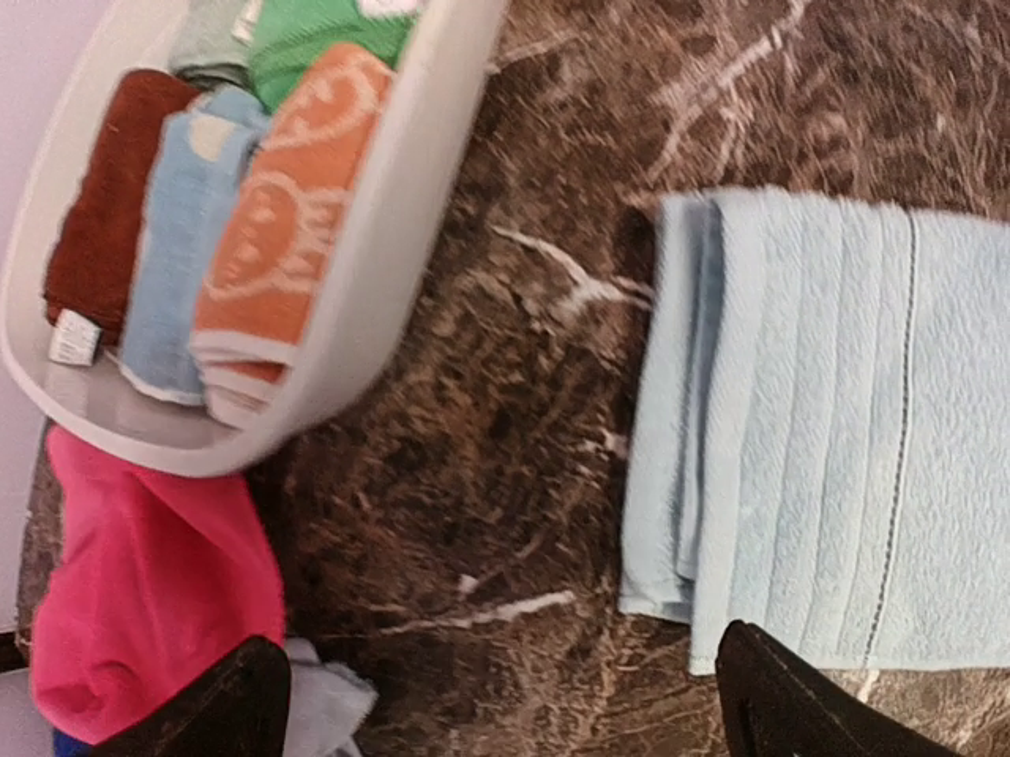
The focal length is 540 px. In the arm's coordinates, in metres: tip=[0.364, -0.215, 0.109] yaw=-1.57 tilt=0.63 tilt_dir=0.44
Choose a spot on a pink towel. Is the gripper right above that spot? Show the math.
Pink towel: pixel (144, 585)
Where the gripper would land: (585, 566)
Error right in the picture: about -0.162 m
Error up in the picture: about -0.014 m
Picture right, in the arm's axes = (cos(yaw), sin(yaw)) = (cos(-1.57), sin(-1.57)) = (0.001, -1.000)
Picture up, in the arm's axes = (-sin(yaw), cos(yaw)) = (1.000, 0.001)
Move = error right * picture right + error up * picture up = -0.162 * (0.001, -1.000) + (-0.014) * (1.000, 0.001) = (-0.014, 0.162) m
New position = tip + move = (0.364, -0.215) + (-0.014, 0.162) = (0.350, -0.053) m
Distance to move = sqrt((-0.014)^2 + 0.162^2) = 0.163 m
Lined up (within 0.02 m)? 0.163 >= 0.02, so no
